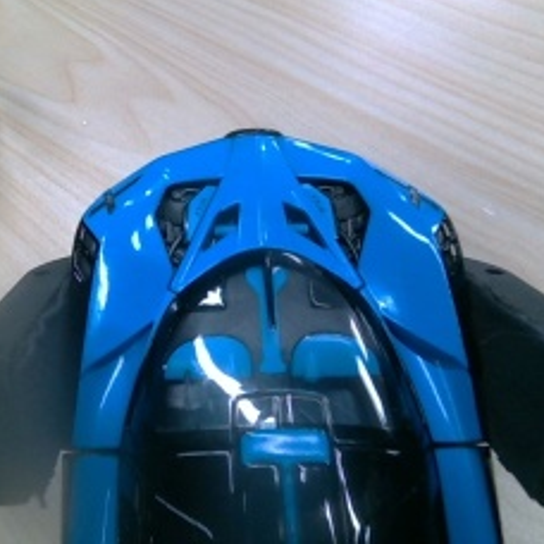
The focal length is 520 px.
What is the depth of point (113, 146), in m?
0.170
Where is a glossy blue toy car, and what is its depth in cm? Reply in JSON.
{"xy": [275, 418], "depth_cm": 6.8}
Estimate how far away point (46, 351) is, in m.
0.074
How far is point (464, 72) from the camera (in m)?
0.166
